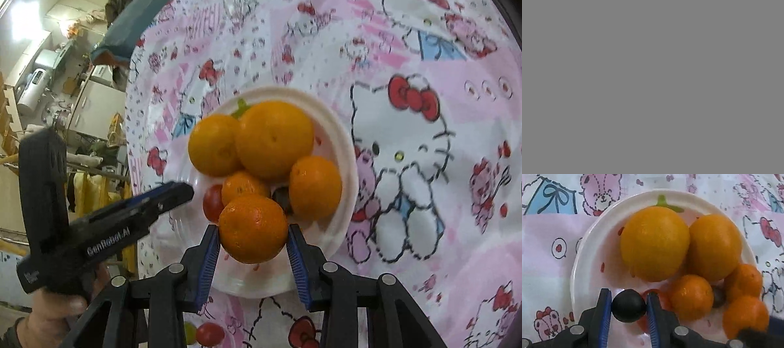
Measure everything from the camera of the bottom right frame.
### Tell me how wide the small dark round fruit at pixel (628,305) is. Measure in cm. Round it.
2 cm.

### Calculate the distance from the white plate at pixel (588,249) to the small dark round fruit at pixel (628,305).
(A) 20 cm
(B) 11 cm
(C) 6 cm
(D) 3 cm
C

